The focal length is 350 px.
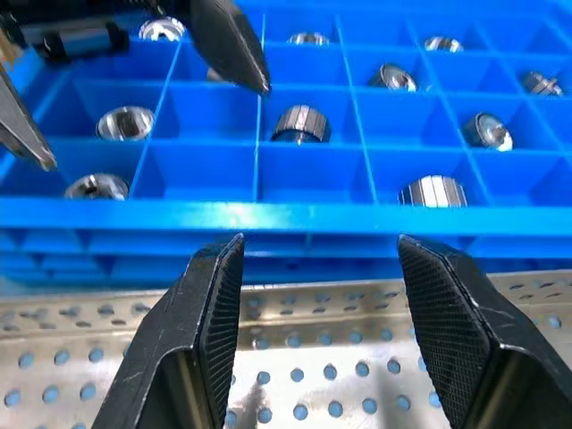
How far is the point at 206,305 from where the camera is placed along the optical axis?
67mm

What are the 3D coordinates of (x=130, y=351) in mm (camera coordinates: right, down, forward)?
(-26, 24, 61)

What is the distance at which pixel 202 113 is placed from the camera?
0.215 m

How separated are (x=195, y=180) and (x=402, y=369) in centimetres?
13.9

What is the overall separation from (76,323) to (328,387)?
11.0 centimetres

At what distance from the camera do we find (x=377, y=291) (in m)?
0.145

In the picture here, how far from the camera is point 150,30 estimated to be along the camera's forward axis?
23.8 cm

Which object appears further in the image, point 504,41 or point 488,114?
point 504,41

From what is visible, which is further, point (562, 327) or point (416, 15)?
point (416, 15)

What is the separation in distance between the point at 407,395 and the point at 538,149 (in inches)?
6.43

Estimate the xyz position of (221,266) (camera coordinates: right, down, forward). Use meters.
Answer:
(-0.013, 0.012, 0.078)

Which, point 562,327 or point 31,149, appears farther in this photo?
point 562,327

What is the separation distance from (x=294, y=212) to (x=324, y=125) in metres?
0.088

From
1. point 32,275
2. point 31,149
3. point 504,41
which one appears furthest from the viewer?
point 504,41

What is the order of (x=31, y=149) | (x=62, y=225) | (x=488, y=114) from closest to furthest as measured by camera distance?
(x=31, y=149) → (x=62, y=225) → (x=488, y=114)

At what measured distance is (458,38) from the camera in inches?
10.87

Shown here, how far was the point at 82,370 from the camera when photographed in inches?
5.73

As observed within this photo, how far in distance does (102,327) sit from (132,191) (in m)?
0.061

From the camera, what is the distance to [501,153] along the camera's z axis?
0.184m

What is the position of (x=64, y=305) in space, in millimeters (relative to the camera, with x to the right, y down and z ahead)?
(-83, 35, 133)

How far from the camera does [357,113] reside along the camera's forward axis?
0.200m

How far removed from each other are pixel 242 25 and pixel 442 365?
0.122m

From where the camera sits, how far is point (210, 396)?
65mm
